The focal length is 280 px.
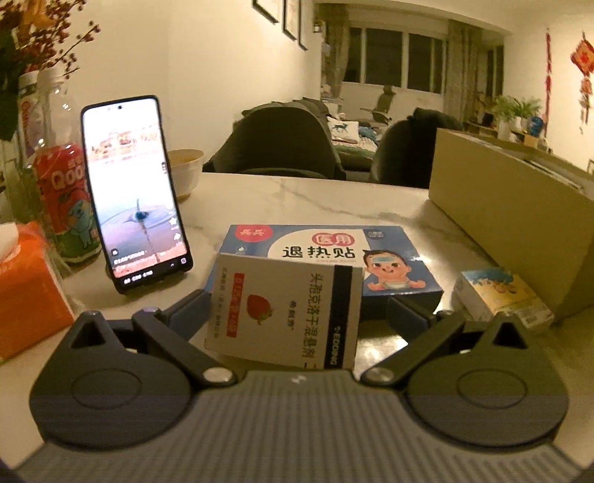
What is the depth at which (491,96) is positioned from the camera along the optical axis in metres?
3.339

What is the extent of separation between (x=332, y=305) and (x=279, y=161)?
1.021m

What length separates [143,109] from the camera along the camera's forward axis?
18.9 centimetres

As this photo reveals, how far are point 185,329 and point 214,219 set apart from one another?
24.1 centimetres

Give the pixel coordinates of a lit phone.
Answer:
[136,193]

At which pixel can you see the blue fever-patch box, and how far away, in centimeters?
(330,256), 21.6 centimeters

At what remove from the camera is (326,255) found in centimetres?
21.9

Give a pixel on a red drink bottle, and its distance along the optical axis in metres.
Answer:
(69, 201), 0.188 metres

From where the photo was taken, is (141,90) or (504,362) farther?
(141,90)

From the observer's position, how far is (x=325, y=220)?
12.93 inches

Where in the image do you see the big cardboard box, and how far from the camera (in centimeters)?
[512,223], 21.1 centimeters

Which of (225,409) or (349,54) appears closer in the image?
(225,409)

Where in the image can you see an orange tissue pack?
(30,286)

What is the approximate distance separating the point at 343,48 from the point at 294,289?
473.6 cm

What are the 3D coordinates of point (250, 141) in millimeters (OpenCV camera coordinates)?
(-198, -352, 1043)

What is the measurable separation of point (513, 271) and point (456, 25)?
16.860ft

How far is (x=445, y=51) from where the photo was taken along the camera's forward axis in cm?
352.8

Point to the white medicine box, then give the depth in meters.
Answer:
[284, 312], 0.120 meters

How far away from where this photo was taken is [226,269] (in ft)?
0.412

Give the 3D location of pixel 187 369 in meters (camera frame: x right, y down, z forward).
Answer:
(-0.029, 0.036, 0.061)

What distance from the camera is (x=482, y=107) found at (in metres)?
3.616

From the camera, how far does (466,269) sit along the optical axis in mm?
241

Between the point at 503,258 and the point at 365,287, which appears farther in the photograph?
the point at 503,258
